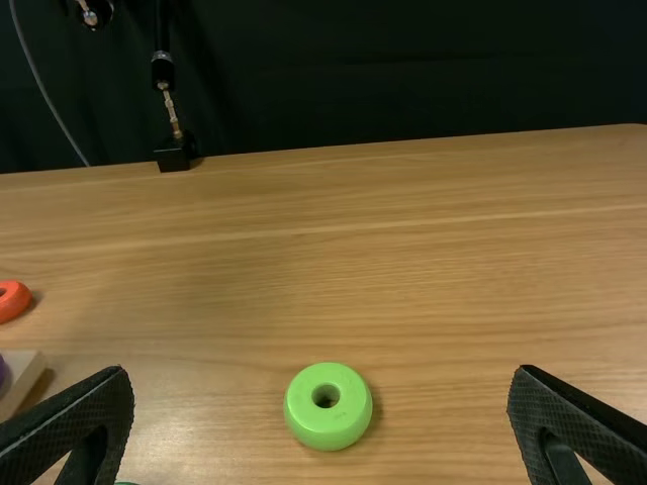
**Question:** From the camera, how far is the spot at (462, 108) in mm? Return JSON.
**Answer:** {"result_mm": 663}

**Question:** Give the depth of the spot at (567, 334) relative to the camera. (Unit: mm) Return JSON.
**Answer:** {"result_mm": 281}

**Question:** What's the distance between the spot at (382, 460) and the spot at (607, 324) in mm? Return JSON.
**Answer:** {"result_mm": 197}

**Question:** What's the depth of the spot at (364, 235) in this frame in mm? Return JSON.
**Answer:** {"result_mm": 405}

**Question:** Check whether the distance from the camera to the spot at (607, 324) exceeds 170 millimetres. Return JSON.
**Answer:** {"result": true}

